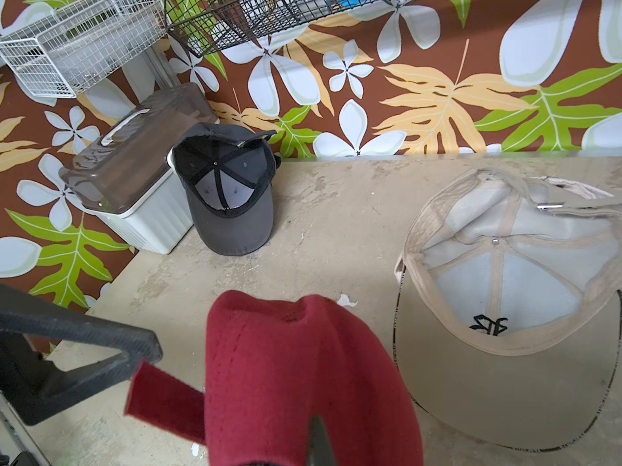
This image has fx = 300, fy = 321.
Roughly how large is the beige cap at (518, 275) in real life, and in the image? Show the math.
True size ≈ 26.1 cm
Edges: (473, 435), (546, 178)
Size in pixels = √((546 − 473)² + (435 − 178)²) = 267 px
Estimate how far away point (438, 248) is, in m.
0.371
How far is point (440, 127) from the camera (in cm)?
57.3
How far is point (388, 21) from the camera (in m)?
0.489
